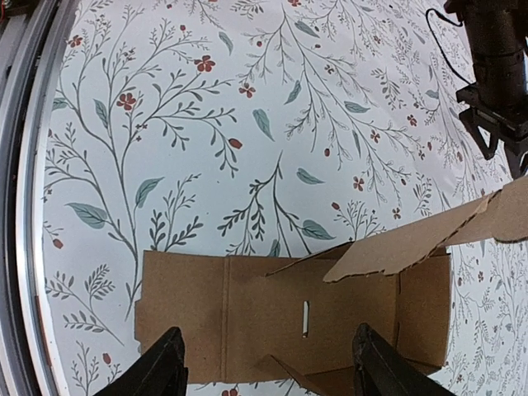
**Question:** how much further forward from the gripper tips to the box at (259, 319)
Measure in m. Leave out the unit.
**Answer:** 0.077

**Question:** How far should the end effector advance along its axis to be level with the floral cloth at (292, 128) (m)? Leave out the unit.
**Answer:** 0.183

**Question:** What vertical jog, in the tool frame, puts the fingertips in line with the floral cloth at (292, 128) (m)? Leave out the unit. Positive means up.
**Answer:** +0.040

